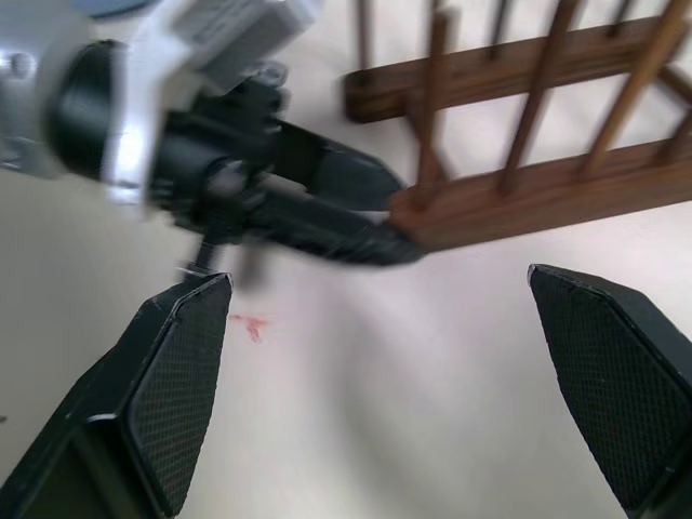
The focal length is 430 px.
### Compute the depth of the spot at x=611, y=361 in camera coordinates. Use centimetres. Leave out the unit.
7.1

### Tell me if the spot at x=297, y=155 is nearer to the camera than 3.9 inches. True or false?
false

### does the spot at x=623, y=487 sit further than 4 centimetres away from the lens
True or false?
true

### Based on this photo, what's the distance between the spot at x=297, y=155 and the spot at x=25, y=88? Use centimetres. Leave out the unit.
10.0

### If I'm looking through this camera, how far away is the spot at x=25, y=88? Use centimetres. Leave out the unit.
12.1

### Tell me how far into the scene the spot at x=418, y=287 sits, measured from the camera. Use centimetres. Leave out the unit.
18.2

